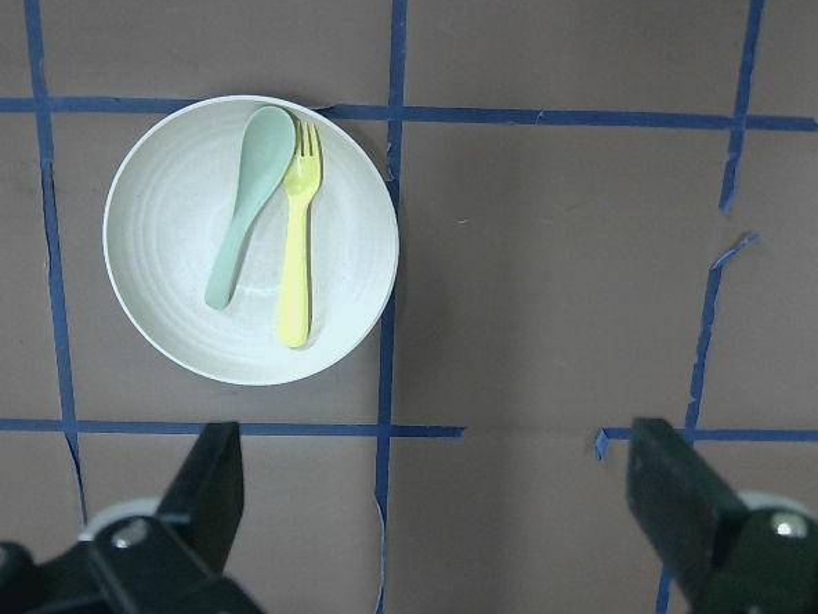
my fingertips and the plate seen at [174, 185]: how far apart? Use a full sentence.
The plate is located 346 mm from the end effector's fingertips.
